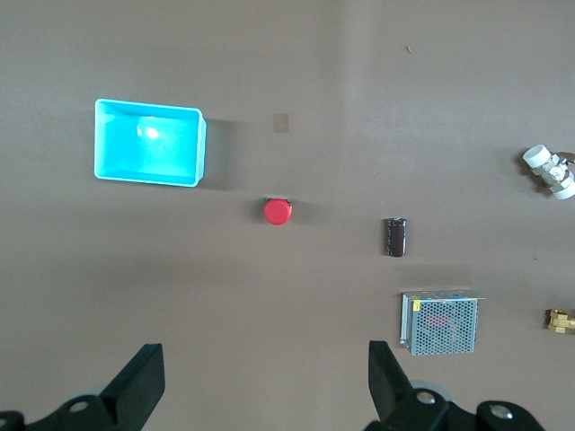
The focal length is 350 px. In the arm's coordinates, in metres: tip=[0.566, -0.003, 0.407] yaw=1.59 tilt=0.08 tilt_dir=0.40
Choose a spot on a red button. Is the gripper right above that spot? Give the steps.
Red button: at (278, 210)
Going straight down, the gripper lands at: (275, 223)
Gap right in the image ≈ 0.003 m
Gap up in the image ≈ 0.018 m
Image right, in the arm's axes = (cos(yaw), sin(yaw)) = (cos(1.59), sin(1.59)) = (-0.019, 1.000)
Image up, in the arm's axes = (-sin(yaw), cos(yaw)) = (-1.000, -0.019)
Move = gap right × image right + gap up × image up = 0.003 × (-0.019, 1.000) + 0.018 × (-1.000, -0.019) = (-0.018, 0.003) m
Goal = tip + move = (0.566, -0.003) + (-0.018, 0.003) = (0.548, 0.000) m
Distance to move = √((-0.018)² + 0.003²) = 0.018 m
Lined up (within 0.02 m)? 0.018 < 0.02, so yes
